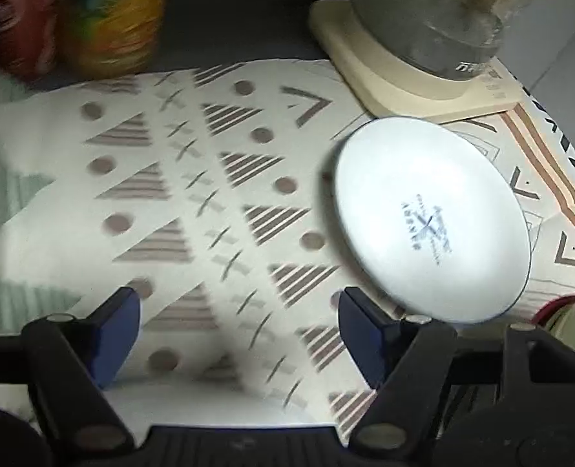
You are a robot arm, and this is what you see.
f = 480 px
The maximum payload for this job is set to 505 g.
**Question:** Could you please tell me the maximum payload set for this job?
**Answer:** 505 g

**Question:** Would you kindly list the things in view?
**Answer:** White plates, patterned tablecloth, cream board, grey container, gripper fingers

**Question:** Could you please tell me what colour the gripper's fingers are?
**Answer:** Black

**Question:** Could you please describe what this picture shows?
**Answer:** A black gripper is held over a table with a patterned cloth, where a white plate with a blue mark sits near a cream board and other kitchen items.

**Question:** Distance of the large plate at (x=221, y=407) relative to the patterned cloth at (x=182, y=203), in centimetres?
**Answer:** 13.7 cm

